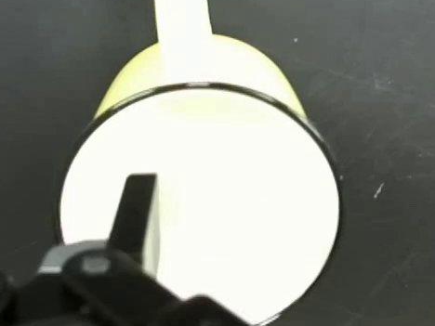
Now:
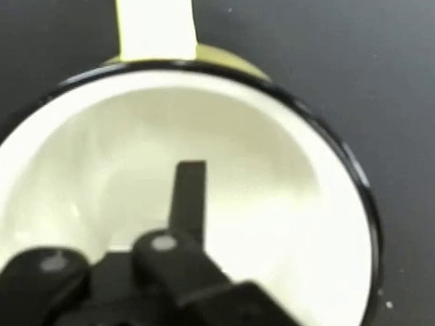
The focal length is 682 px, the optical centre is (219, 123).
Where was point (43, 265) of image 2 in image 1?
on the gripper
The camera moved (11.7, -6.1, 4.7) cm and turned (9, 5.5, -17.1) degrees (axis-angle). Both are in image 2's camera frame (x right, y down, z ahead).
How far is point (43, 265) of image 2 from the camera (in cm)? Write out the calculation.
In image 1: it moves with the camera, so can't triangulate
Depth by eye ≈ 11.2 cm
